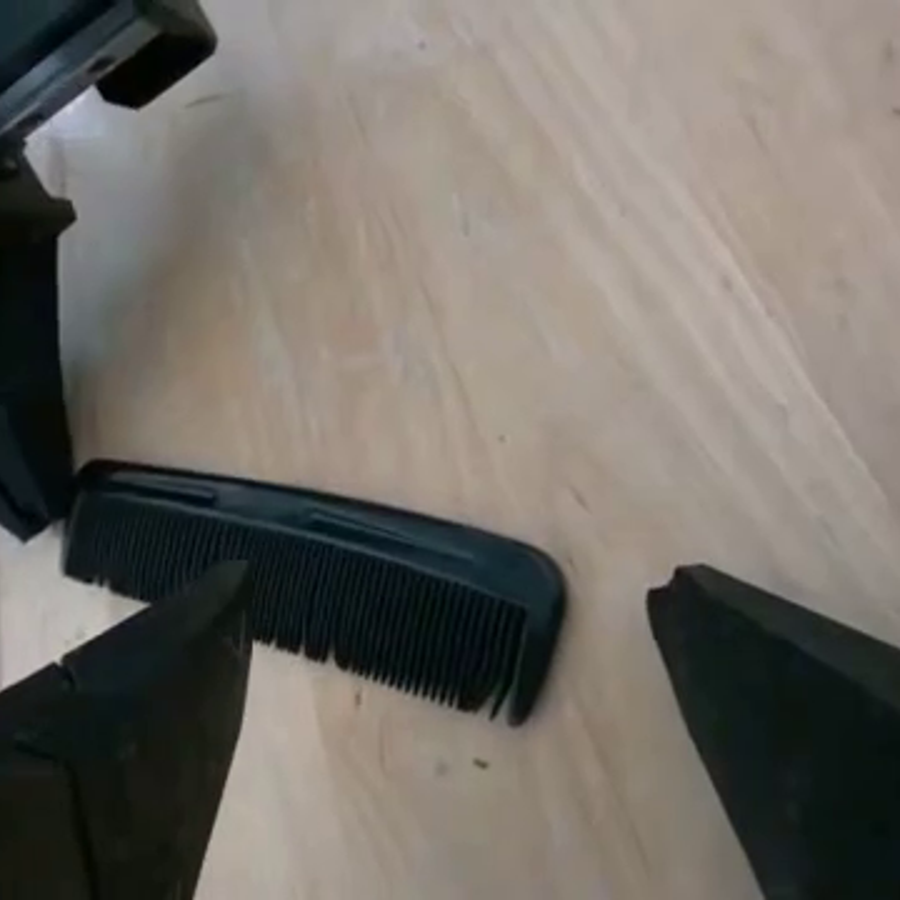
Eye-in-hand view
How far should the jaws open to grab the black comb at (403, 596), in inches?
That'd be about 1.1 inches.
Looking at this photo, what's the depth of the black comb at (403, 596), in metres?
It's 0.135 metres away.
